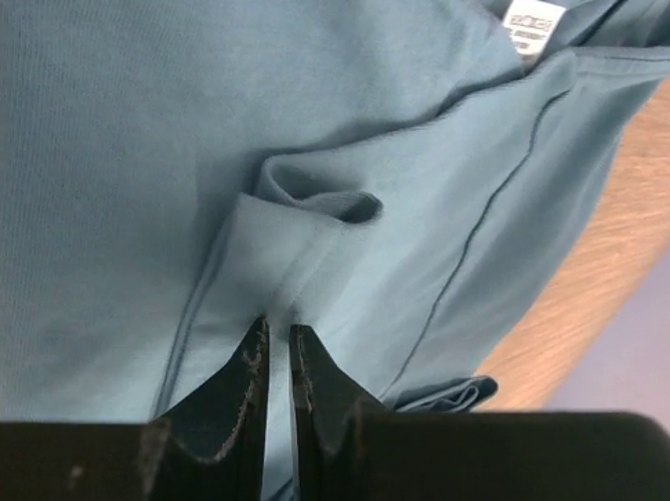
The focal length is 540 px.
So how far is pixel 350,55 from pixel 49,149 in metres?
0.067 m
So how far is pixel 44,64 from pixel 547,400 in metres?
0.728 m
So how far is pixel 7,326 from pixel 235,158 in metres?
0.061 m
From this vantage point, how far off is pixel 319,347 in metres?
0.118 m
